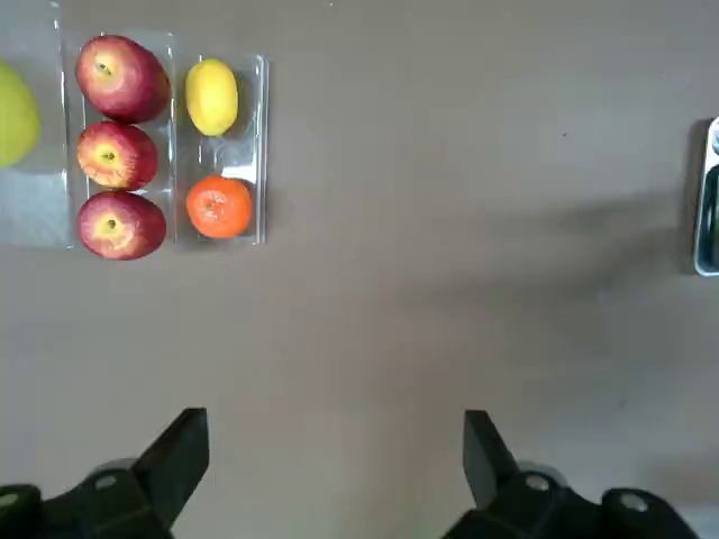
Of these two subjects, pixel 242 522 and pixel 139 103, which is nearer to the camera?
pixel 139 103

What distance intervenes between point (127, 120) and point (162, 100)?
4.1cm

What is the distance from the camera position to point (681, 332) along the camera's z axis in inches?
24.39

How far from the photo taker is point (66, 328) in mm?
599

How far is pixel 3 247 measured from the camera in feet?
1.91

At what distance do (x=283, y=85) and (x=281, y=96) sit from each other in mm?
13

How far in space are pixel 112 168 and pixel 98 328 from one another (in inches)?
10.72

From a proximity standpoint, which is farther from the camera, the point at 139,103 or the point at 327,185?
the point at 327,185

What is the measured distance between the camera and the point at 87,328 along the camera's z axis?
1.970ft

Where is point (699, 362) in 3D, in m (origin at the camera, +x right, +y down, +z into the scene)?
(0.491, 0.126, 0.628)

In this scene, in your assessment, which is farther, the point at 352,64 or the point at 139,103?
the point at 352,64

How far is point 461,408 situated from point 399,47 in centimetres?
50.1

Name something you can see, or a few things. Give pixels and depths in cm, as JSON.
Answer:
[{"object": "fruit tray", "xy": [170, 146], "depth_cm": 53.0}]

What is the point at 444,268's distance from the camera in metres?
0.60

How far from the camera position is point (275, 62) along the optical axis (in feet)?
1.80

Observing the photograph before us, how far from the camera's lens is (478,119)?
56.6 centimetres

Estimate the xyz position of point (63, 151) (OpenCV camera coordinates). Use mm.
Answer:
(-356, -149, 516)

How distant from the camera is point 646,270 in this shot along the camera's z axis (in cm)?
60.3
